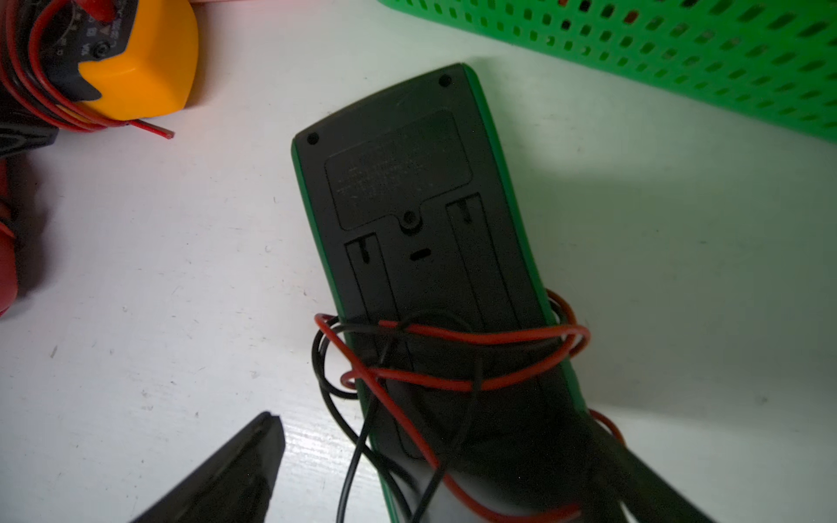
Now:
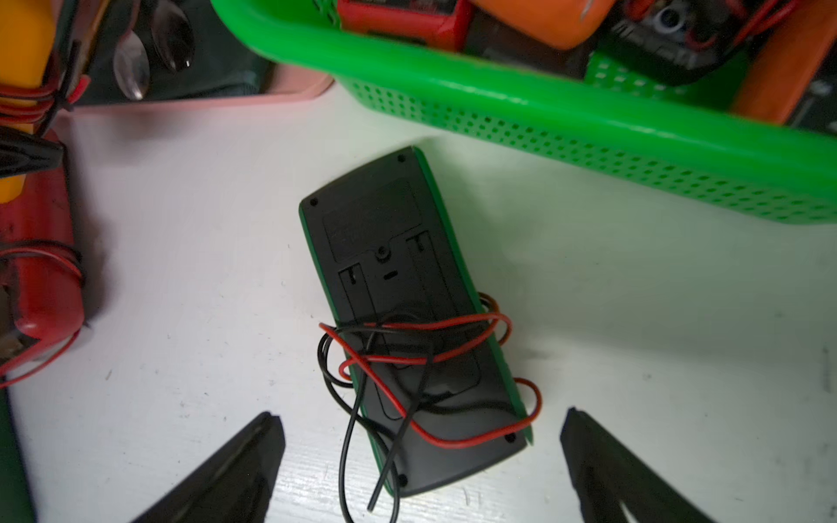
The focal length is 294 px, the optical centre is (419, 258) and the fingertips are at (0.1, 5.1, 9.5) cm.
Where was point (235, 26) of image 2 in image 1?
out of view
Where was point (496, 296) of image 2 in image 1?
[565, 293]
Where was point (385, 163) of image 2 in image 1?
[420, 87]
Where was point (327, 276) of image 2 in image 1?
[328, 248]
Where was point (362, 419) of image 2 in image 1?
[371, 452]
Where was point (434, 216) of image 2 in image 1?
[491, 173]
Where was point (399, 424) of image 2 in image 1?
[426, 476]
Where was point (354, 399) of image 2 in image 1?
[361, 425]
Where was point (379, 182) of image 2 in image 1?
[410, 115]
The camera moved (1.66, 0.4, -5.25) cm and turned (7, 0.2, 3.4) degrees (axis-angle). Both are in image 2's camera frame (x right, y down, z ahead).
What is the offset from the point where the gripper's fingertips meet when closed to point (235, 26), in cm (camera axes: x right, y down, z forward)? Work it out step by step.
Same point in image 1: out of view, so can't triangulate
Depth: about 13.1 cm
Right of the camera: about -8.3 cm
Down from the camera: about -9.7 cm
Offset = (right, down, depth) - fingertips = (-8.3, -9.7, 13.1) - (0.1, 5.1, 9.5) = (-8.4, -14.8, 3.6) cm
If I closed now, would that point be between the fingertips? no
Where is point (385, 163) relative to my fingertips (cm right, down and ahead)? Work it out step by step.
Same point in image 1: (420, 87)
Lens distortion: small
Corrected for the turn = (420, 87) rotated by (-7, -0.2, -3.4) degrees = (410, 132)
Parallax in y = 132 - 163 = -31 px
Pixels from centre = 132 - 258 = -126 px
Depth = (focal length * move down - pixels from centre * move ahead) / parallax = (294 * 0.4 - (-126) * (-5.25)) / (-31) = (117.6 - 661.5) / (-31) = -543.9 / (-31) = 17.5 cm
Right of the camera: about -2.0 cm
Down from the camera: about -5.3 cm
Offset = (right, down, depth) - fingertips = (-2.0, -5.3, 17.5) - (0.1, 5.1, 9.5) = (-2.1, -10.4, 8.0) cm
If I closed now, would that point be between the fingertips? no
